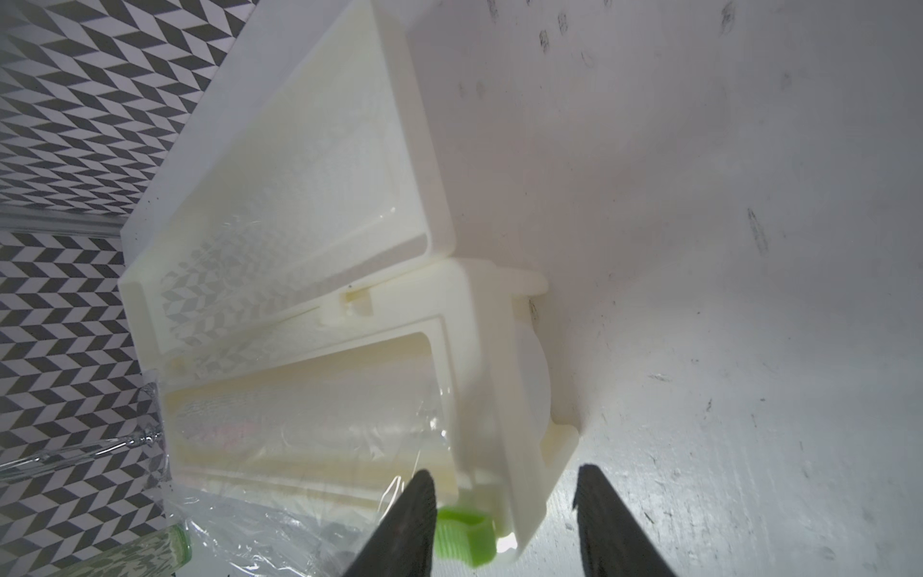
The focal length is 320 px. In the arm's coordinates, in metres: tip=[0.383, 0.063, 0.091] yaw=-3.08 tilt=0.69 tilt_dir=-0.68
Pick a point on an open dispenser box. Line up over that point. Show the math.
Open dispenser box: pixel (300, 175)
Where the gripper would land: (489, 480)
Gap right in the picture ≈ -0.090 m
Gap up in the picture ≈ 0.098 m
Picture right, in the arm's axes = (cos(yaw), sin(yaw)) = (cos(-3.08), sin(-3.08)) = (-0.998, -0.062)
Picture up, in the arm's axes = (-sin(yaw), cos(yaw)) = (0.062, -0.998)
Move = gap right * picture right + gap up * picture up = -0.090 * (-0.998, -0.062) + 0.098 * (0.062, -0.998) = (0.096, -0.092) m
Target = tip + move = (0.383, 0.063) + (0.096, -0.092) = (0.479, -0.029) m
Length of the move = sqrt(0.096^2 + (-0.092)^2) = 0.133 m
Lined up before the move (within 0.02 m)? 0.133 >= 0.02, so no
